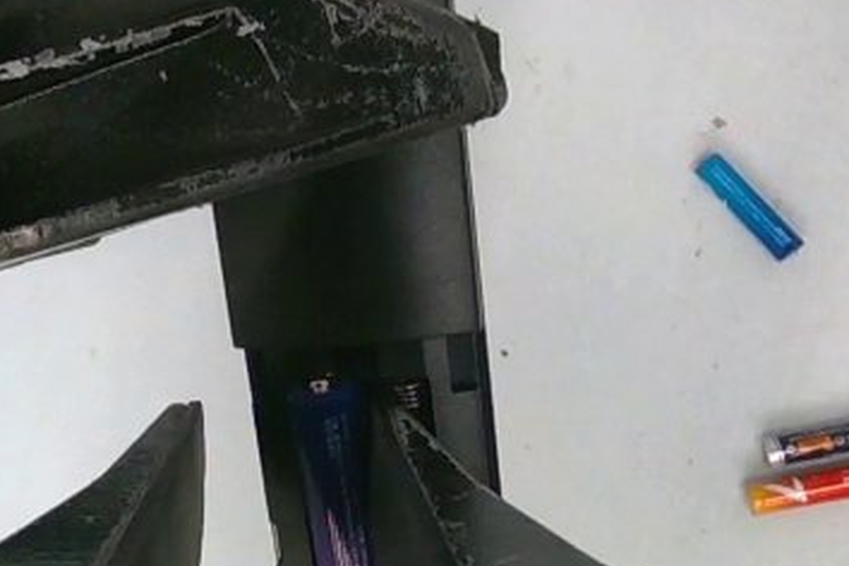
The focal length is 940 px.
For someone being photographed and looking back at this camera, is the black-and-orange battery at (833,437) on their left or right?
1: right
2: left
2
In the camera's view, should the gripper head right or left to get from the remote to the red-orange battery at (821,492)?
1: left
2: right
2
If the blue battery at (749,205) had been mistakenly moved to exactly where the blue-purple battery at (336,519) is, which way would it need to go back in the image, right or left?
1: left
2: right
2
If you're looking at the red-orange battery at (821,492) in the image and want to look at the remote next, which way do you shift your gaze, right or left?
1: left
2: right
1
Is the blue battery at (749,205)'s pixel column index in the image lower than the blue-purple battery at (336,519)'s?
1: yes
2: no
2
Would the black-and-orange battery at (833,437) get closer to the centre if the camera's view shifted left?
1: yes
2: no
2
